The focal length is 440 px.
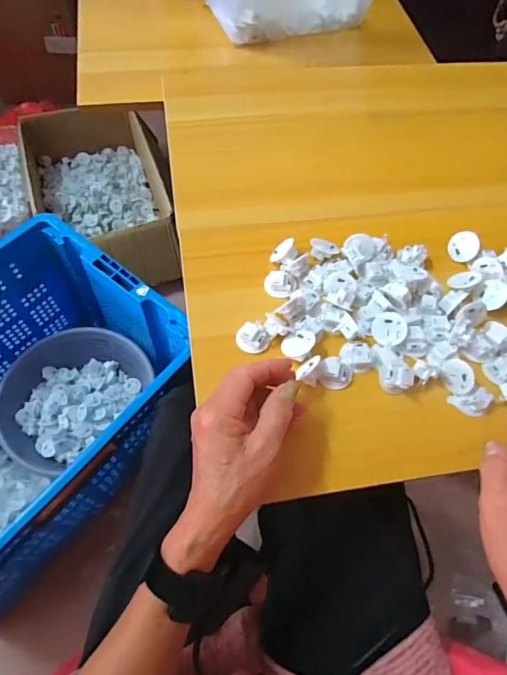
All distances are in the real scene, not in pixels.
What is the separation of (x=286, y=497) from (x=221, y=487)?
0.07m

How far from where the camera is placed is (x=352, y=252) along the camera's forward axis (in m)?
0.46

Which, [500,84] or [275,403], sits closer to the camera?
[275,403]

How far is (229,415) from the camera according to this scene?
31.9 centimetres

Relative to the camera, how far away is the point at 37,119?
3.737 ft

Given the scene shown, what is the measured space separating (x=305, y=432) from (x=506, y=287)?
264 mm

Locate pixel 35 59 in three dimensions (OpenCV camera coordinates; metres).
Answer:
(-0.641, -0.821, 1.293)

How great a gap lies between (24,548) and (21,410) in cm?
28.6

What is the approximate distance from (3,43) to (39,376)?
101.0 cm

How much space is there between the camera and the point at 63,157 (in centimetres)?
124.5

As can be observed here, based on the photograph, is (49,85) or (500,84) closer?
(500,84)

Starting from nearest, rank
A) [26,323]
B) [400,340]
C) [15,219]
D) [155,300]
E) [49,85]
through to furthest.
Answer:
[400,340] → [155,300] → [26,323] → [15,219] → [49,85]

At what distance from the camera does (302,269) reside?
1.497ft

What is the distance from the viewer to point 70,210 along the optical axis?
43.98 inches

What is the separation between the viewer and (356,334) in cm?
42.4

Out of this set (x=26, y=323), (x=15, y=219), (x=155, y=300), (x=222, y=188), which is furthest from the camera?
(x=15, y=219)

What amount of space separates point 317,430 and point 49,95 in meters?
1.47

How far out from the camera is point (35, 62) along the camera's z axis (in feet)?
4.26

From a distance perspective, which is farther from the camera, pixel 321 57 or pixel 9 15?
pixel 9 15

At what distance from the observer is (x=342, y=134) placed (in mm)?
654

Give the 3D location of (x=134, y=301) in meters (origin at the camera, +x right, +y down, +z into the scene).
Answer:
(-0.198, -0.060, 0.731)

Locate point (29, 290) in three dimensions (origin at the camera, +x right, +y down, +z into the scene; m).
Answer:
(-0.439, -0.092, 0.860)

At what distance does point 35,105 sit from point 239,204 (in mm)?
1035
